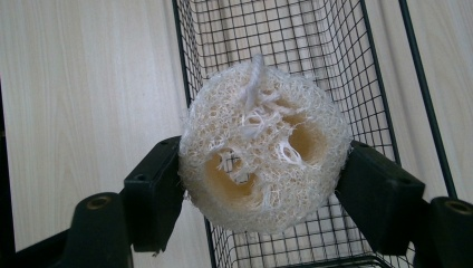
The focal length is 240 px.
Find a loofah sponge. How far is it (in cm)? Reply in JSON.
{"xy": [267, 136], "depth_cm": 7.9}
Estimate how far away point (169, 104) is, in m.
0.271
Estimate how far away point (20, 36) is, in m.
0.292
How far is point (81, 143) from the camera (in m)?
0.275
